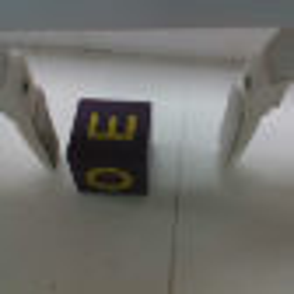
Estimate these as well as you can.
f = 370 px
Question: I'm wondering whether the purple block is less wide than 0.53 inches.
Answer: nope

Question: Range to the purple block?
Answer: approximately 6.1 inches

